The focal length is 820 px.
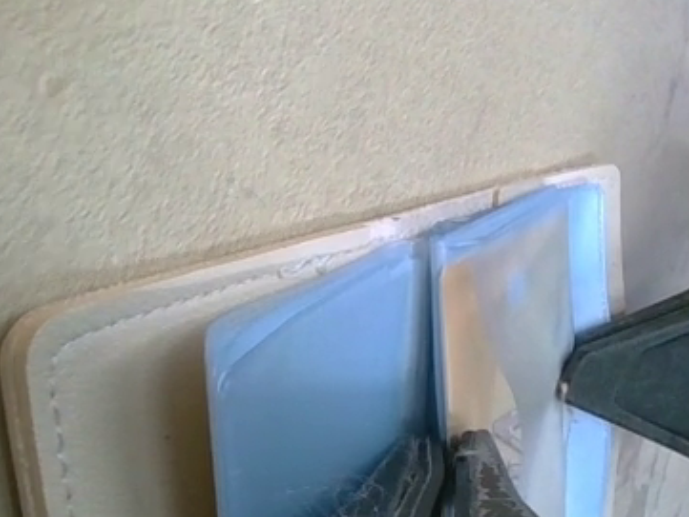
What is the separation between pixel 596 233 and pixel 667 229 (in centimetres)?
9.3

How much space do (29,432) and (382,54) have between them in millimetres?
75

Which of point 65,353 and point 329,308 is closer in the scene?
point 65,353

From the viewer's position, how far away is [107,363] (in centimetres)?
9.6

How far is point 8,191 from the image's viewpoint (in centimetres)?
8.7

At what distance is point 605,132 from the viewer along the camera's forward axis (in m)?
0.211

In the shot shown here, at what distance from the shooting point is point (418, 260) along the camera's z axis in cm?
14.1

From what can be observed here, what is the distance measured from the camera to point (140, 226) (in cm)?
10.0

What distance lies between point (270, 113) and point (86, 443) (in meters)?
0.048

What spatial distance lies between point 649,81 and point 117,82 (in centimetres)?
18.2

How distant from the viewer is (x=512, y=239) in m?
0.160

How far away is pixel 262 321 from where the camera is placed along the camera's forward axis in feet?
0.376

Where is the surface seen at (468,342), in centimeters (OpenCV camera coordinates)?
(2.3, 1.6, 15.0)

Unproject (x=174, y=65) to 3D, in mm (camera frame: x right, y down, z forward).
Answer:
(-19, -22, 101)

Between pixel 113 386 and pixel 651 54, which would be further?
pixel 651 54

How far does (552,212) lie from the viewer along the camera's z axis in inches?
6.81

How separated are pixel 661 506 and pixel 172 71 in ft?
0.945

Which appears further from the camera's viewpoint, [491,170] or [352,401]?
[491,170]

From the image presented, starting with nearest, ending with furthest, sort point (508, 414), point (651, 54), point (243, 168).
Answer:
point (243, 168) < point (508, 414) < point (651, 54)

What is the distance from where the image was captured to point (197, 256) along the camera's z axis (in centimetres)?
10.7

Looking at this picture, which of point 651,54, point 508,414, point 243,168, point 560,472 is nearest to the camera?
point 243,168

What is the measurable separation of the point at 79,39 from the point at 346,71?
44mm

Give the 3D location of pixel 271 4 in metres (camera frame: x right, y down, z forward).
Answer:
(-0.009, -0.033, 0.112)
